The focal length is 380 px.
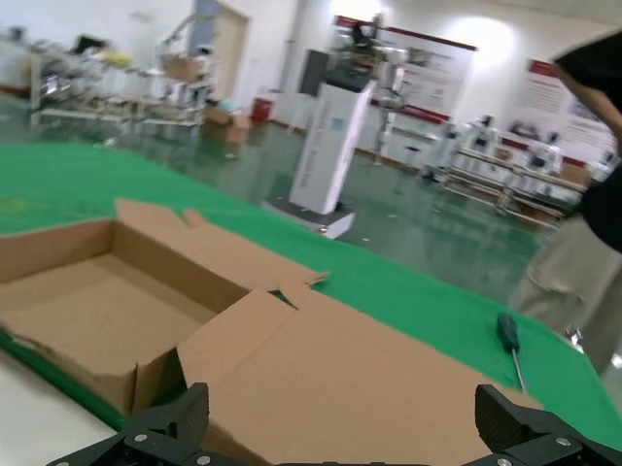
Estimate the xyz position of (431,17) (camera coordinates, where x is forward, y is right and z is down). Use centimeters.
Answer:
(591.8, 186.4, -341.6)

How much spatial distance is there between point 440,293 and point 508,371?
0.20 meters

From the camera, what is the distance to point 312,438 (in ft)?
0.96

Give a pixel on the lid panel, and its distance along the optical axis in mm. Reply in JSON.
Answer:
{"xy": [340, 360], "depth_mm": 382}

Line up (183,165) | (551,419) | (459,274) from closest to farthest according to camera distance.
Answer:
(551,419) → (459,274) → (183,165)

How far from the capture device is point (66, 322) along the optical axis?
388 mm

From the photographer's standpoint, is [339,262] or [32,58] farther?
[32,58]

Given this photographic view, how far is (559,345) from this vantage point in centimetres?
66.0

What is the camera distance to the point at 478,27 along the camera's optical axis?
226.35 inches

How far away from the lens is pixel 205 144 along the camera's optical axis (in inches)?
193.06

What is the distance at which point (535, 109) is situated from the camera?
5.75 meters

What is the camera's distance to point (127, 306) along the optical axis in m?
0.44

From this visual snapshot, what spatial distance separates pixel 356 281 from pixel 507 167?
227.88 inches

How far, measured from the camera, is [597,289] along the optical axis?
1000 millimetres

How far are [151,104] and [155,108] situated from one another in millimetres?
78

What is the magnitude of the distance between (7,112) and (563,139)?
23.574 feet

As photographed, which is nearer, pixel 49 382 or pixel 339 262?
pixel 49 382

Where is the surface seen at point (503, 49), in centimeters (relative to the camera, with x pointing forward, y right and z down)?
(571.0, 289.0, -281.3)
